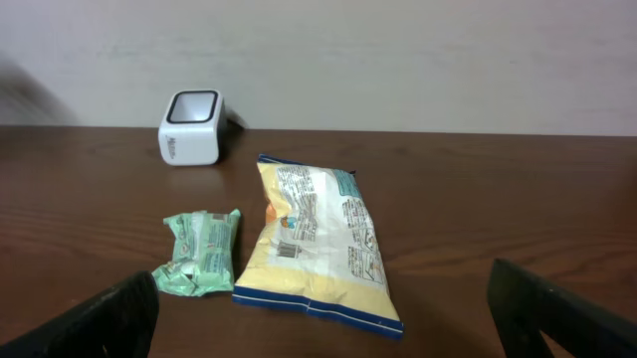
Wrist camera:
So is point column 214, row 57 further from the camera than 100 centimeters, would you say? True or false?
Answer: False.
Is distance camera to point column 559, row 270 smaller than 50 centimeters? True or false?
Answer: True.
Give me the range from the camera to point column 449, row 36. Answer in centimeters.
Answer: 51.2 centimeters.
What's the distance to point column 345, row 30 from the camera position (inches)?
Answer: 20.5 inches.
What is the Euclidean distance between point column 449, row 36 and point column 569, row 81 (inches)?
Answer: 8.7 inches.
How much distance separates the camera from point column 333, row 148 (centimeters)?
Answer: 54.5 centimeters.
